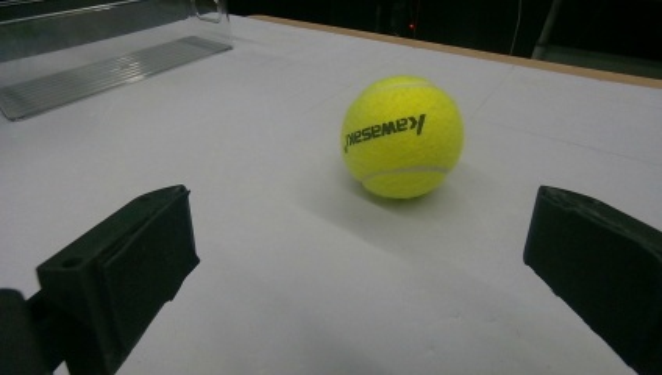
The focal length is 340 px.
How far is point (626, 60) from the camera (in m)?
1.172
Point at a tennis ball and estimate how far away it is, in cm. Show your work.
Location: (403, 130)
Edge pixels: (358, 180), (444, 94)
Size in the image = √((444 - 358)² + (180 - 94)²) = 122 px
Physical size ≈ 6.0 cm
Distance from the camera = focal length × physical size / size in the image = 340 × 6.0 / 122 = 16.7 cm
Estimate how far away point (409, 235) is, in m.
0.176
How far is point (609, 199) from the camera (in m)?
0.195
